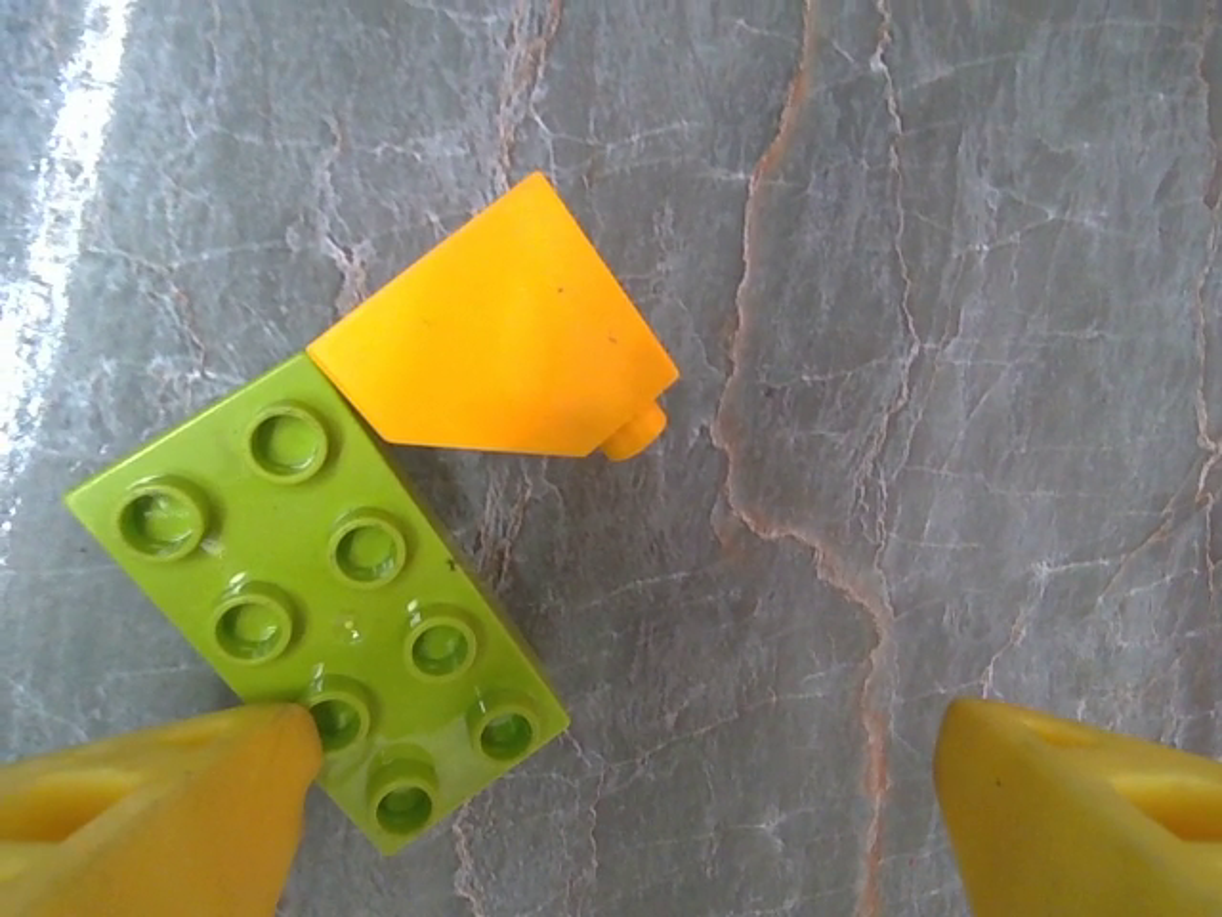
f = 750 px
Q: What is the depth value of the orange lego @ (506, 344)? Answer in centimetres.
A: That's 8.2 cm.
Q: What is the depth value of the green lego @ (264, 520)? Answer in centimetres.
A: That's 8.7 cm.
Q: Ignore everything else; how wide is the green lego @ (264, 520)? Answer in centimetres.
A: Best guess: 3.1 cm.
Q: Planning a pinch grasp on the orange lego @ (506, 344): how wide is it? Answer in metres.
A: Maybe 0.029 m.
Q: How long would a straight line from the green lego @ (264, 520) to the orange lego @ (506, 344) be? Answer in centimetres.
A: I get 3.5 cm.
